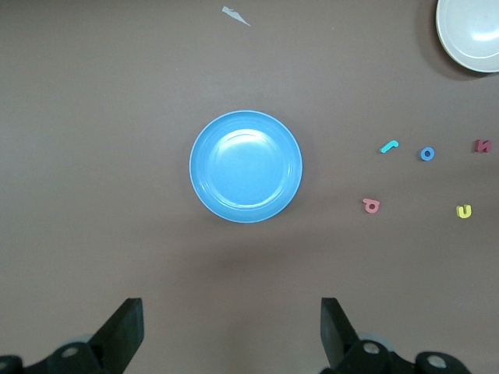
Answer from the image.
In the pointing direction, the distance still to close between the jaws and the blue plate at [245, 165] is 39.0 centimetres.
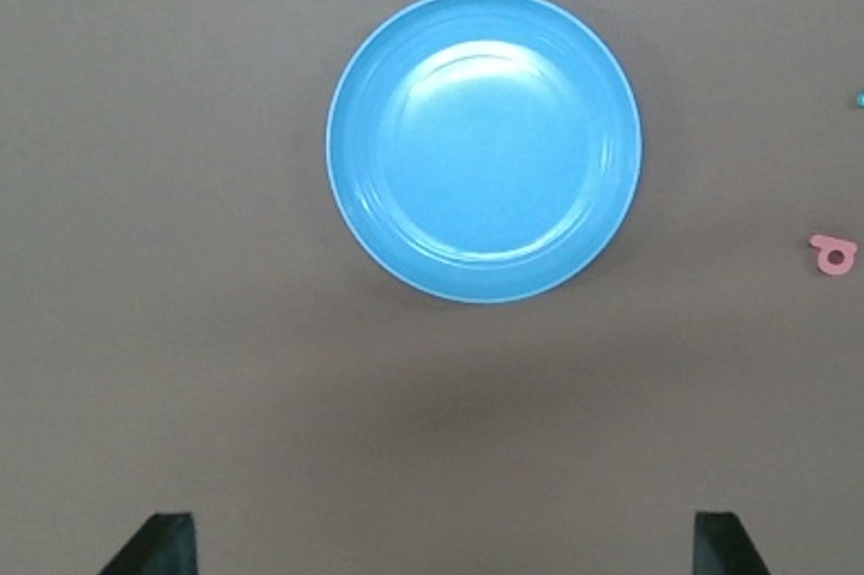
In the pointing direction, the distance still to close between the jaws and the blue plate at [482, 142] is 39.0 centimetres.
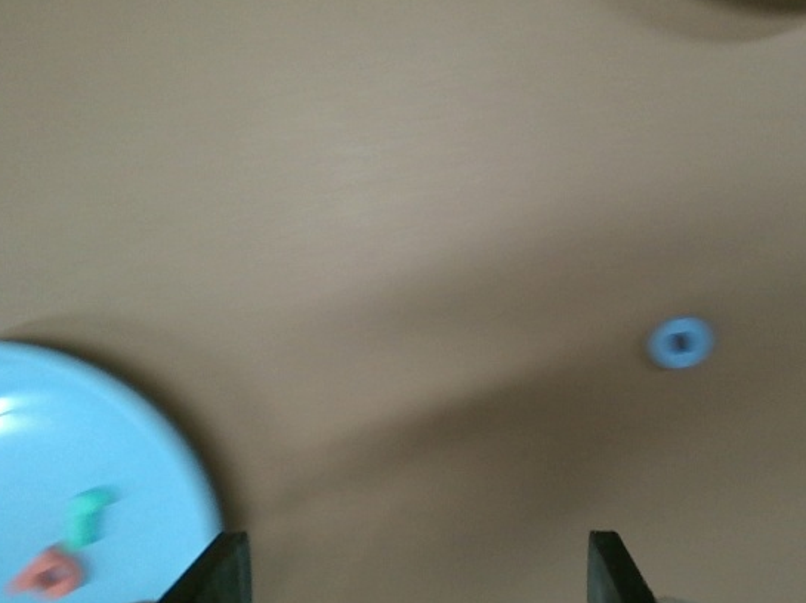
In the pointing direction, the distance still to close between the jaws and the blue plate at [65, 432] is 11.6 centimetres.
